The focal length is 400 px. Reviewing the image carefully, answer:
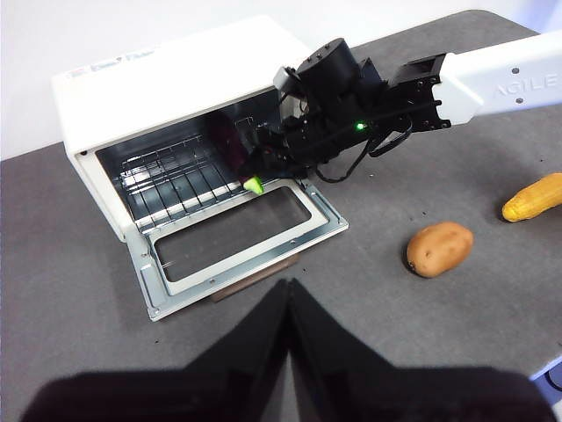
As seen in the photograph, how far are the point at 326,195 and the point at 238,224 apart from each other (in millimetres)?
154

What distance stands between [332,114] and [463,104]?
13.9cm

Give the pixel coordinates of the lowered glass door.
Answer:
(238, 232)

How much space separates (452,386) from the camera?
0.175ft

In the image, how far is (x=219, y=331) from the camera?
1.724 feet

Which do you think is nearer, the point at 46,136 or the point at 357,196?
the point at 357,196

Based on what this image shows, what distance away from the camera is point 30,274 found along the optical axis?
60.8cm

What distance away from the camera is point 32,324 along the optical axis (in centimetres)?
55.1

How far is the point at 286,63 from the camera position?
0.559 m

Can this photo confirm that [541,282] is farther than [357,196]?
No

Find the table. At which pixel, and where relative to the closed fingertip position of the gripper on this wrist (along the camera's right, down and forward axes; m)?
[71, 291], offset (-0.315, 0.087, 0.460)

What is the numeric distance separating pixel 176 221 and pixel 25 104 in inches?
16.50

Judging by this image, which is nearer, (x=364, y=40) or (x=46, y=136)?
(x=46, y=136)

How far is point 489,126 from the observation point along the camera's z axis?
756 millimetres

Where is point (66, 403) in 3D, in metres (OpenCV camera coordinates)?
(-0.029, 0.025, 0.052)

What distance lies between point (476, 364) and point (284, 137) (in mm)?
367

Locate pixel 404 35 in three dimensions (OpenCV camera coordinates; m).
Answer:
(0.296, -0.447, 1.017)

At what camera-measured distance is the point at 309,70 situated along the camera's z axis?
1.432 ft

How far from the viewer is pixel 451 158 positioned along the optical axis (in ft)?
2.315
